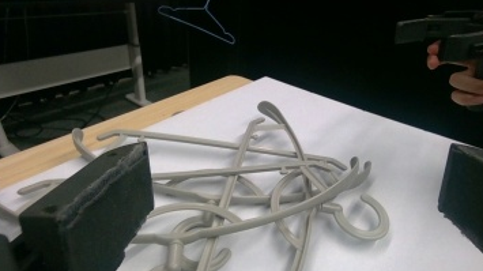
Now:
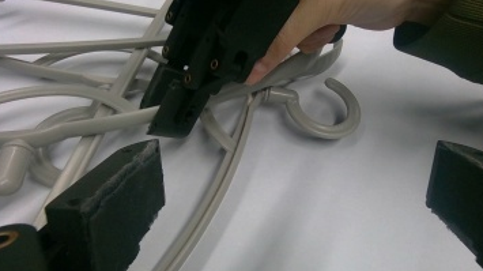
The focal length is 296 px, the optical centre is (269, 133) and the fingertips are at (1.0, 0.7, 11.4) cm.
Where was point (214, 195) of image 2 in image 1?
out of view
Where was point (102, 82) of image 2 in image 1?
[209, 198]
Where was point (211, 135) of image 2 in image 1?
[284, 236]
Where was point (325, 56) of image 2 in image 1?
[359, 174]
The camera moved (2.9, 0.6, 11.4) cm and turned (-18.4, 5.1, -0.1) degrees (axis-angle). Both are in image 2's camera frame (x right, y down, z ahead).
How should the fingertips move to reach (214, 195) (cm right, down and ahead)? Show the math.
Same point in image 1: out of view, so can't triangulate
Depth ≈ 18.8 cm
Right of the camera = (x - centre x) × depth / focal length = (214 - 269) × 18.8 / 296 = -3.5 cm
Down from the camera = (y - centre y) × depth / focal length = (195 - 133) × 18.8 / 296 = 3.9 cm
From the fingertips = (right, down, depth) - fingertips = (-3.5, 3.9, 18.8) - (1.0, 0.7, 11.4) = (-4.5, 3.2, 7.4) cm
Would closing now pinch that exact spot? no
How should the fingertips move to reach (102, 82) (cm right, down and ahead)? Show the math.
Same point in image 1: (209, 198)
Lens distortion: small
Corrected for the turn = (209, 198) rotated by (18.4, -5.1, 0.1) degrees = (182, 102)
Disparity in x = 182 - 102 = 80 px
Pixels from centre = 182 - 269 = -87 px
Depth = (focal length × move right - pixels from centre × move ahead) / disparity = (296 × 2.9 - (-87) × 11.4) / 80 = (858.4 - (-991.8)) / 80 = 1850.2 / 80 = 23.1 cm
Right of the camera = (x - centre x) × depth / focal length = (102 - 269) × 23.1 / 296 = -13.0 cm
Down from the camera = (y - centre y) × depth / focal length = (82 - 133) × 23.1 / 296 = -4.0 cm
From the fingertips = (right, down, depth) - fingertips = (-13.0, -4.0, 23.1) - (1.0, 0.7, 11.4) = (-14.0, -4.7, 11.7) cm
Would closing now pinch that exact spot? no
